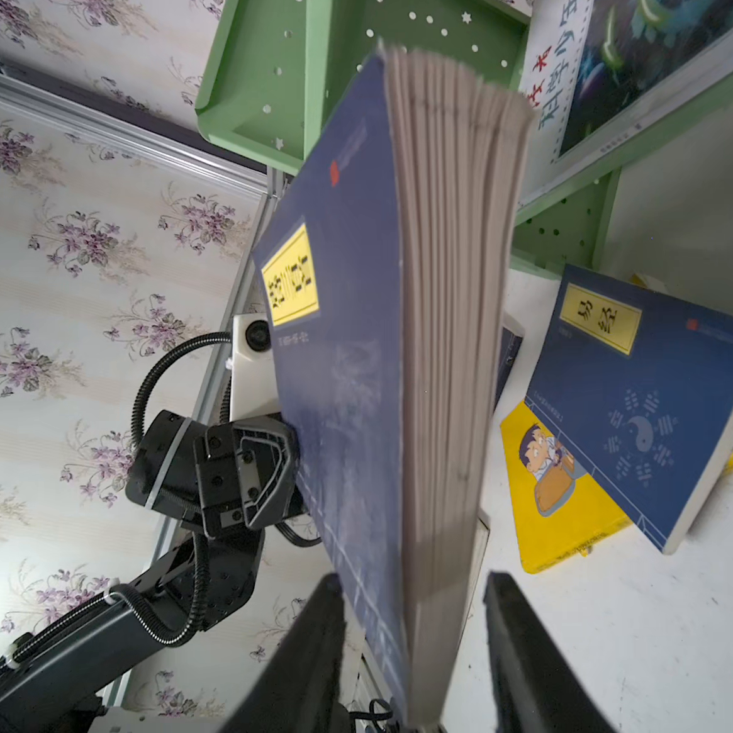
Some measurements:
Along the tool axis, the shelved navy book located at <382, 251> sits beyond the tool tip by 27 mm.
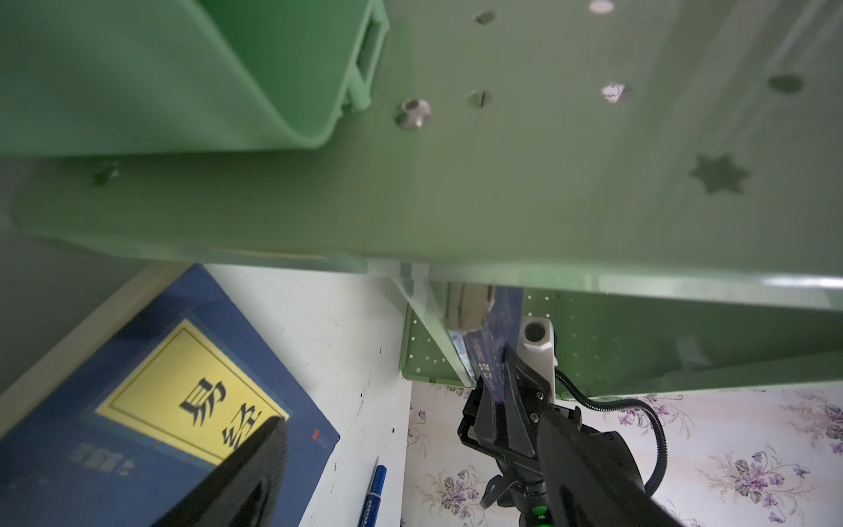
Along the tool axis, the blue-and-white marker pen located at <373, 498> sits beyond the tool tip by 159 mm.
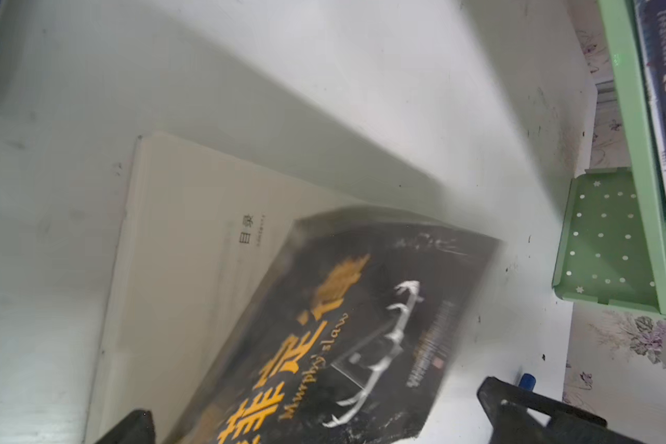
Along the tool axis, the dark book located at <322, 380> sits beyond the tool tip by 65 mm.
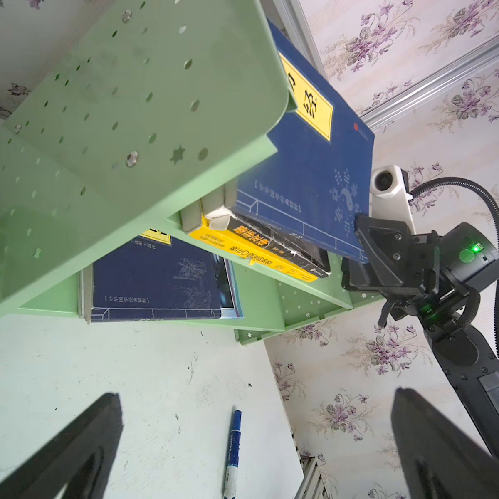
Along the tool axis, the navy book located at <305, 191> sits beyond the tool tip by 141 mm.
